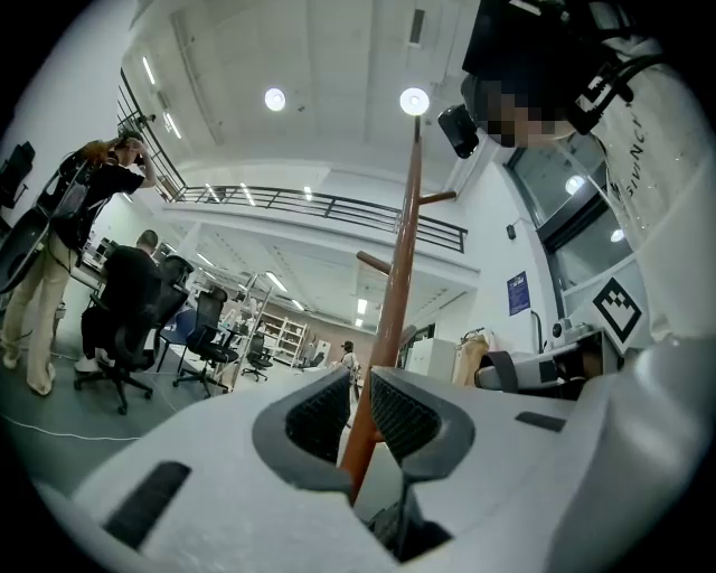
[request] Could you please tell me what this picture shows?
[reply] It is a wide-angle view past dark gripper jaws and a reddish-brown pole with pegs, in a high-ceilinged indoor workspace with people, office chairs and a railed upper level.
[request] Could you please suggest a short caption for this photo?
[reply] Gripper view of a busy workspace
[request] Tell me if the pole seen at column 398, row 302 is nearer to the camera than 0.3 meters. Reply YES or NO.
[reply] YES
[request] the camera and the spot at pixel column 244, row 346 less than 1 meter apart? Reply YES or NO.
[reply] NO
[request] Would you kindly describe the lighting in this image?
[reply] The room is lit by cool, whitish artificial lights overhead.
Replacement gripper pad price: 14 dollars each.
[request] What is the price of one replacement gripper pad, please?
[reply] 14 dollars
